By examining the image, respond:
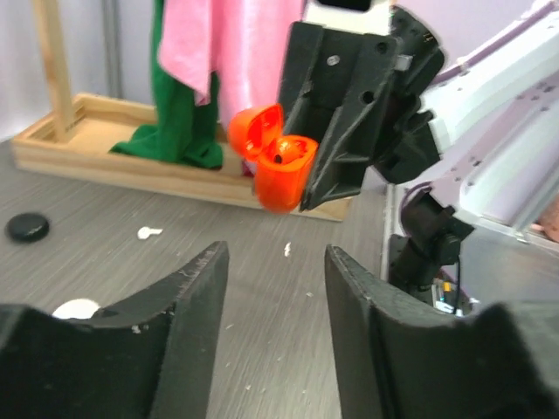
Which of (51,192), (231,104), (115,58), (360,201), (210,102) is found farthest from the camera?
(115,58)

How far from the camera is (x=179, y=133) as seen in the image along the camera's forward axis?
552 millimetres

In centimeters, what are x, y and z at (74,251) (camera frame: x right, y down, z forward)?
(-27.2, 5.5, 45.0)

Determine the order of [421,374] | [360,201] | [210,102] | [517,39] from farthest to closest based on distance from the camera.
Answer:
[360,201] → [210,102] → [517,39] → [421,374]

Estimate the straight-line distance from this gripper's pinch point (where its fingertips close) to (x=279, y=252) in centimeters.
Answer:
38.8

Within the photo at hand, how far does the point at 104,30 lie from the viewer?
0.786m

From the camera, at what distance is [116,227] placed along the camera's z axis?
50.3 centimetres

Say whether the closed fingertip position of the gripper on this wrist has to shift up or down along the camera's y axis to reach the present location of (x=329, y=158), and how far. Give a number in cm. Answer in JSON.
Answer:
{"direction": "up", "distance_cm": 4.4}

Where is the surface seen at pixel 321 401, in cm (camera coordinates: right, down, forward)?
(4.5, 20.3, 36.0)

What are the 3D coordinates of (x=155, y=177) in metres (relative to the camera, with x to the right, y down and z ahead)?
(-0.210, -0.056, 0.575)

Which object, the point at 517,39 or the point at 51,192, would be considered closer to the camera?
the point at 517,39

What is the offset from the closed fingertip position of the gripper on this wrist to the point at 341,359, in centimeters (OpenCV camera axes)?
(2.2, 3.0, -4.1)

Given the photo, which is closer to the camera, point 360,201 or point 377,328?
point 377,328

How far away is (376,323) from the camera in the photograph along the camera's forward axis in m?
0.072

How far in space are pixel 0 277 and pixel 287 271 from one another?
0.358 meters

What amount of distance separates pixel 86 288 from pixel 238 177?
28.4 centimetres

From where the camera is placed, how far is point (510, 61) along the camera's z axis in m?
0.321

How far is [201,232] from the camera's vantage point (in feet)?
1.750

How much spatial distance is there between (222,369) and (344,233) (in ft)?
1.080

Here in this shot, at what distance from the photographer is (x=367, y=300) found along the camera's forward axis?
0.275 ft

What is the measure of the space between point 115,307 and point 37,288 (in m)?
0.409

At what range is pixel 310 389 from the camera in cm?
36.9

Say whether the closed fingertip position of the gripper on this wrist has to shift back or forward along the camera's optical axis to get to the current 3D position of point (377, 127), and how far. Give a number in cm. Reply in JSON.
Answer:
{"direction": "forward", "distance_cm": 7.3}

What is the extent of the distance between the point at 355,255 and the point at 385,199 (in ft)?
0.740

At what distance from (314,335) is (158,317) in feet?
1.272

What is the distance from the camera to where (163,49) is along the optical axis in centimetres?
40.1
